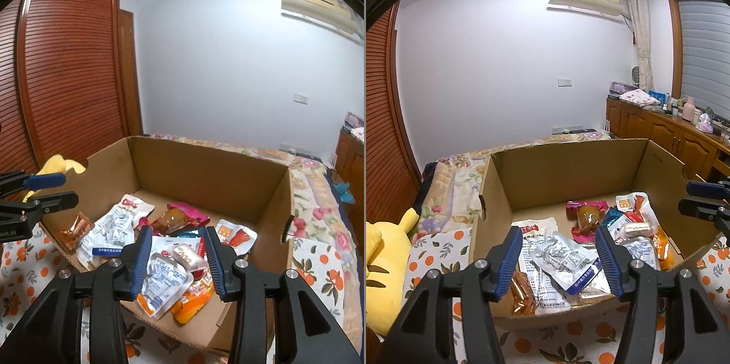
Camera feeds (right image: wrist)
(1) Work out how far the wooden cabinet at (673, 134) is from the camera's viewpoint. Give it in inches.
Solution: 44.8
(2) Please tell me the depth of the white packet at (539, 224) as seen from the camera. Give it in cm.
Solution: 28.4
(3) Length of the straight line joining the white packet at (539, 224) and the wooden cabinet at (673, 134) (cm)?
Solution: 144.9
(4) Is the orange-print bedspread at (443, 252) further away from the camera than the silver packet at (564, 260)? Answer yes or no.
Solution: yes
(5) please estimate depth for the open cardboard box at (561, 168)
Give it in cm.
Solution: 29.6
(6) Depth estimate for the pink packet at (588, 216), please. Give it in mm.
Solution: 262
